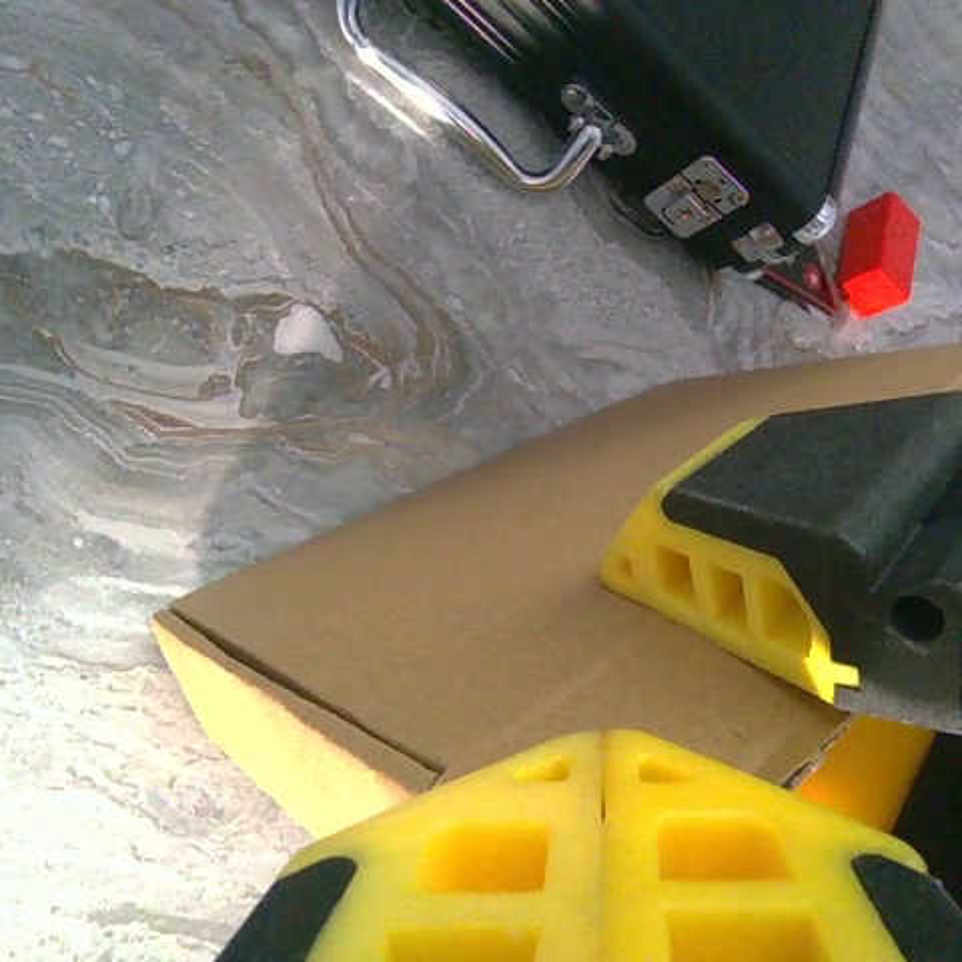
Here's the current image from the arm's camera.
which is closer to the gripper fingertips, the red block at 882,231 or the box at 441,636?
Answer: The box
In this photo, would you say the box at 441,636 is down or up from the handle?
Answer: Down
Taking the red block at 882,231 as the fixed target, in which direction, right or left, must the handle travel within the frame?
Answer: Right
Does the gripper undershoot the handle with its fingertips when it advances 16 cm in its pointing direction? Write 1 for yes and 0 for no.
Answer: 1
